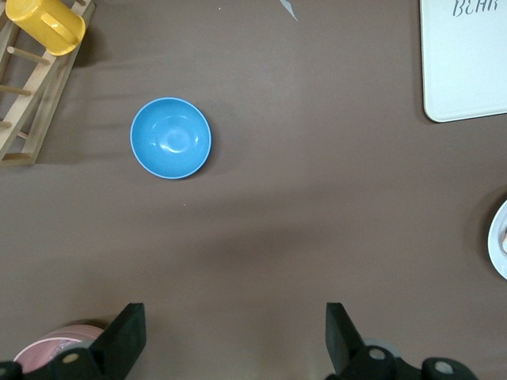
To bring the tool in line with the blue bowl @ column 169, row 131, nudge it left.
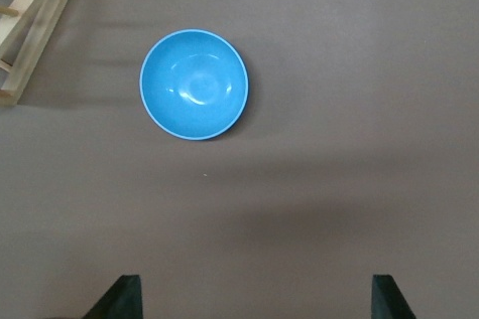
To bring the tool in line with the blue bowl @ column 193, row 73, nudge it left.
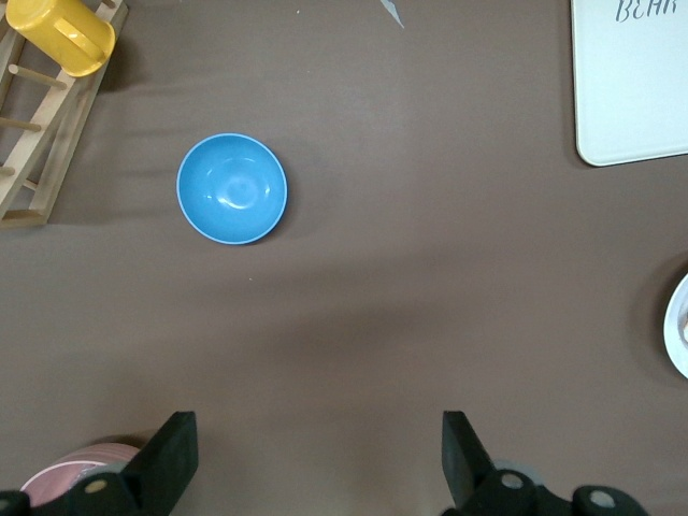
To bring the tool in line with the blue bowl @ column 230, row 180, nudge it left.
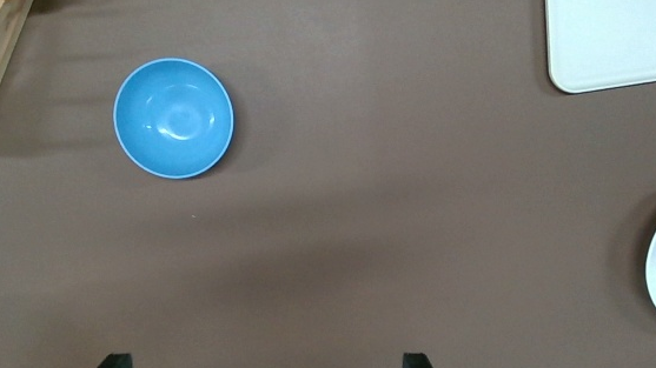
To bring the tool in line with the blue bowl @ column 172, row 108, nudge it left.
